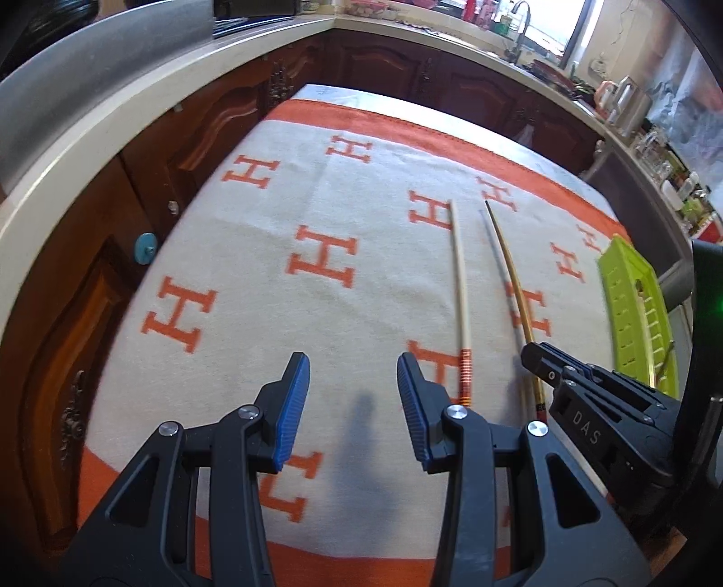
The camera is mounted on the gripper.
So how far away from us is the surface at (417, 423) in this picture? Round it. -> 8 cm
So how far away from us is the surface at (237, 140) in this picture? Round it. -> 39 cm
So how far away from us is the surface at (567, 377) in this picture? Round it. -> 11 cm
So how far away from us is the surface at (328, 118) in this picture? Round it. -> 30 cm
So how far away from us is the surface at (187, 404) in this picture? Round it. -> 13 cm
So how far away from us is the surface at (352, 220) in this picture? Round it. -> 22 cm
